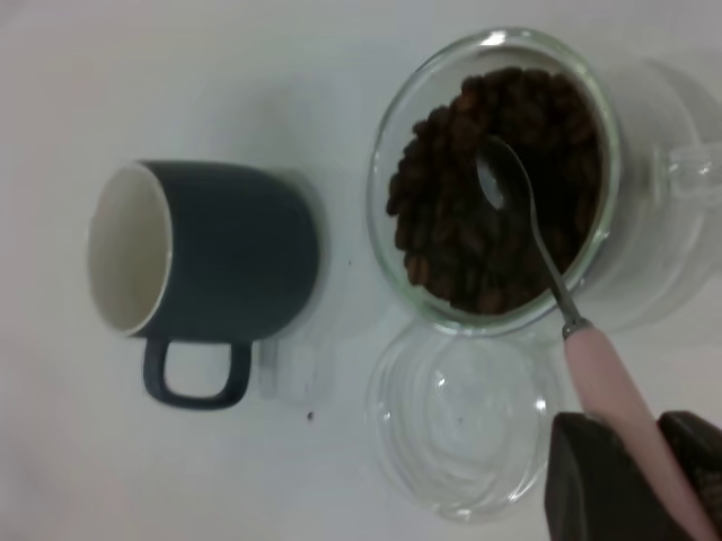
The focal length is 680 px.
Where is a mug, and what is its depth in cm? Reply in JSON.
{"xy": [204, 253], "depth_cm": 30.6}
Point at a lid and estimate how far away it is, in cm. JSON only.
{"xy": [463, 408], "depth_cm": 30.1}
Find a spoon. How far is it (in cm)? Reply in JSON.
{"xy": [610, 397], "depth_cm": 12.9}
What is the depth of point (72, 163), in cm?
56.0
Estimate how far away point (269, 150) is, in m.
0.395
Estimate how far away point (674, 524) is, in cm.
8.9
